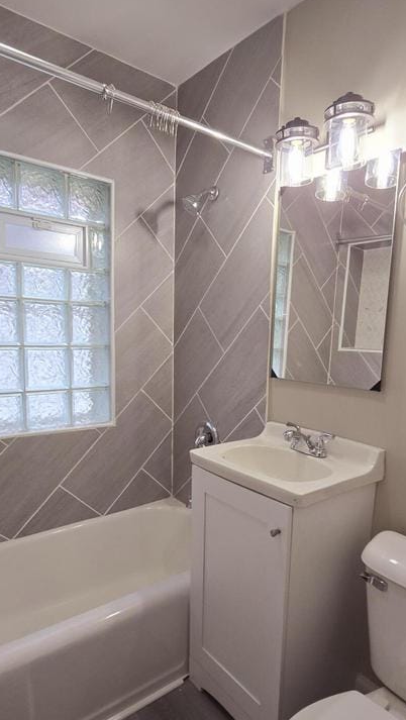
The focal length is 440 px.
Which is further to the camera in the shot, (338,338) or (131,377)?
(131,377)

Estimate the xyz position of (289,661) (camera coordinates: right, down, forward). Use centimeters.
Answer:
(26, 91, 124)

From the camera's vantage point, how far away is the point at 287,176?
5.36 feet

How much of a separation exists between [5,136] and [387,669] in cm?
230

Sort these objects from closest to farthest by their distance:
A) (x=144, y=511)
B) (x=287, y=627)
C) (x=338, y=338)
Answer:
(x=287, y=627), (x=338, y=338), (x=144, y=511)

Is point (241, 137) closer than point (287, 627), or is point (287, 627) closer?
point (287, 627)

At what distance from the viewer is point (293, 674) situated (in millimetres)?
1265

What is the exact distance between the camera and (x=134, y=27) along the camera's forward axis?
6.32 feet

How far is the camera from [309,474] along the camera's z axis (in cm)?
155

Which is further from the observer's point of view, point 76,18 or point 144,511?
point 144,511

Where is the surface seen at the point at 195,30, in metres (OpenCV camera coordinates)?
(-0.03, -1.33, 1.92)

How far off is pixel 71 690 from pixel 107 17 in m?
2.46

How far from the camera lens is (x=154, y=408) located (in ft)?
7.85

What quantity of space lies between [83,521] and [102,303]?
1.09 m

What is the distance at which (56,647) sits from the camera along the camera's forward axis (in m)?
1.31

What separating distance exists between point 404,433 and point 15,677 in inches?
54.5

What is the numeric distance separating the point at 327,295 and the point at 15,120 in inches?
56.8

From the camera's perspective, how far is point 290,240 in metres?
1.74

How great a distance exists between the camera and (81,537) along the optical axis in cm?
211

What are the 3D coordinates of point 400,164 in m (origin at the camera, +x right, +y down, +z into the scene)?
(0.61, -0.59, 1.39)

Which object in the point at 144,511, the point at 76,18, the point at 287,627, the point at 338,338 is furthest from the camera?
the point at 144,511

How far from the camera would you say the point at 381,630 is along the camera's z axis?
45.6 inches

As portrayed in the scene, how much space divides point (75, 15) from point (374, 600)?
236 centimetres
